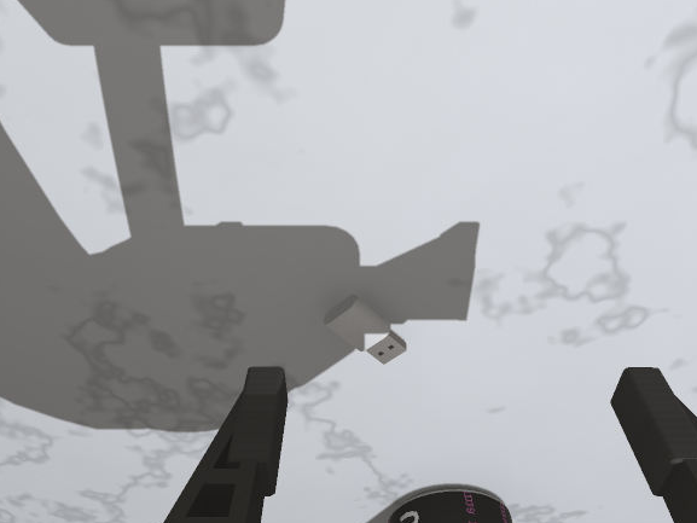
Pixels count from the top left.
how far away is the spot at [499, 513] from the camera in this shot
267 mm
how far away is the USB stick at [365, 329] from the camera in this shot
201 mm
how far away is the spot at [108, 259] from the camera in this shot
193 mm
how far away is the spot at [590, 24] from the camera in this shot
145 mm
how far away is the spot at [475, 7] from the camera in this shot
143 mm
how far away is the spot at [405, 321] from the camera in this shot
209 mm
